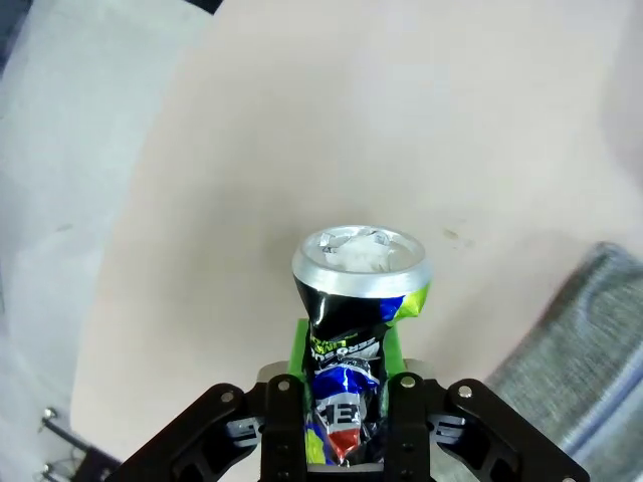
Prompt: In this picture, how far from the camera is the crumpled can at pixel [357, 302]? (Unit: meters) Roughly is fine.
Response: 0.12 m

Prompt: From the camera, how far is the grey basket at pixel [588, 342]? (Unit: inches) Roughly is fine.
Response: 7 in

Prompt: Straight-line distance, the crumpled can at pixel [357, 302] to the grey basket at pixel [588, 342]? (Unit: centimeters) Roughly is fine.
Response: 17 cm

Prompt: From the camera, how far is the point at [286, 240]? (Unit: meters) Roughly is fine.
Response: 0.19 m

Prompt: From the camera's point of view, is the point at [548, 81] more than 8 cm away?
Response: yes

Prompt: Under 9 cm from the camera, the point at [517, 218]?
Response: no

